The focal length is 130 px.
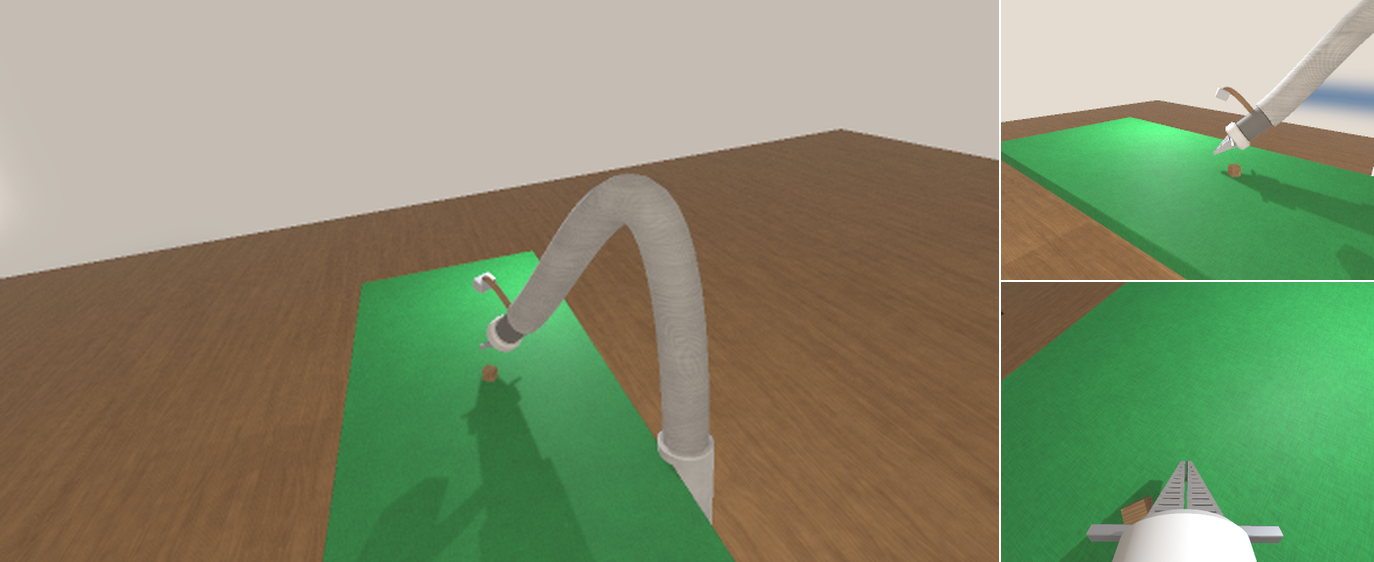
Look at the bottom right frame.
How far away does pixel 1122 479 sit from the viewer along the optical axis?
168 mm

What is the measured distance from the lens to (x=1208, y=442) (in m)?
0.181

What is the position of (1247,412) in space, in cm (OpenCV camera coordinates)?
(8.7, -1.3, 19.4)

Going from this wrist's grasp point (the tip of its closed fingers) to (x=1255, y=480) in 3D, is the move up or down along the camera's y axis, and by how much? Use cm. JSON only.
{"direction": "down", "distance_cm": 2.9}

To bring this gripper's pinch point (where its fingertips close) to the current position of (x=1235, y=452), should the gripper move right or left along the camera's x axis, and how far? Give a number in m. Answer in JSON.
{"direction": "right", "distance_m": 0.065}

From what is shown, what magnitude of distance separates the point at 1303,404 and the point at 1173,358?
212 mm

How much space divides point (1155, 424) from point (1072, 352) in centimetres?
20.7

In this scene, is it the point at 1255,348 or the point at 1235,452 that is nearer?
the point at 1235,452

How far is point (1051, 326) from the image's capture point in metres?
1.456

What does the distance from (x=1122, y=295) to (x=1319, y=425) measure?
1.429 ft

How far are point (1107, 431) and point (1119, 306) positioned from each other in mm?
266

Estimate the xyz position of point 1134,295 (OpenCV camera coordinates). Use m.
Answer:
(-0.114, -0.269, 0.287)

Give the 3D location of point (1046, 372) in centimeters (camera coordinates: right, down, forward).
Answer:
(-23.6, -8.2, 22.5)

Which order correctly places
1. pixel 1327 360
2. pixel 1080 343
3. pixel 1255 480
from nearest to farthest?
pixel 1255 480, pixel 1327 360, pixel 1080 343

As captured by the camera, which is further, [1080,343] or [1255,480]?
[1080,343]

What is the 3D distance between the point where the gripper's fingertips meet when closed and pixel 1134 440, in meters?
0.086

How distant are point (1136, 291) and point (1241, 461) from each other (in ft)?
1.304

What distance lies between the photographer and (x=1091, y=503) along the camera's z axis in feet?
0.526

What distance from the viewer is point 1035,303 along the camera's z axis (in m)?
1.592

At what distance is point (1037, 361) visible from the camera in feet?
0.766

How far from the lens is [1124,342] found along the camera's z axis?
243mm

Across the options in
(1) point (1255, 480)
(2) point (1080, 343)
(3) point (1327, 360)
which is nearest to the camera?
(1) point (1255, 480)

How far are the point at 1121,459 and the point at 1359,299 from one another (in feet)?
1.734

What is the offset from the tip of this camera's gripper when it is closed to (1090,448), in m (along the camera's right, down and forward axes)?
(-0.130, -0.007, 0.043)

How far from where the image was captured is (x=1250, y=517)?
6.00 inches

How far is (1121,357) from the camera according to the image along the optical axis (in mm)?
232

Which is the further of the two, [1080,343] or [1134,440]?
[1080,343]
